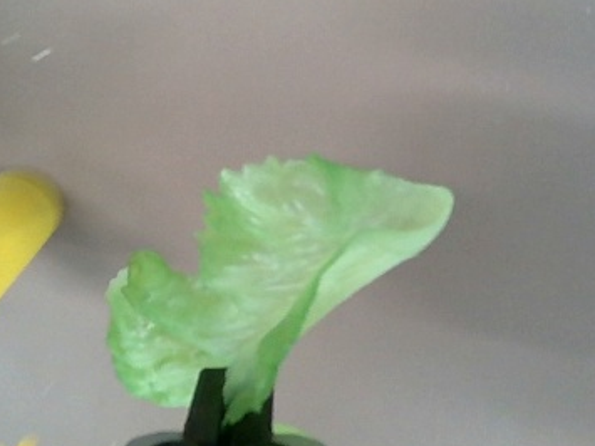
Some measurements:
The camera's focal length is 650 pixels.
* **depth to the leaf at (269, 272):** 14.2 centimetres.
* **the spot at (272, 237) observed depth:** 14.0 centimetres.
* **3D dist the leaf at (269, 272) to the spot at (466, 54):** 22.7 centimetres.
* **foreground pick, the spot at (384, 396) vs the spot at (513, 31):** The spot at (513, 31).
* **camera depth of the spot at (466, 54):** 32.6 centimetres.
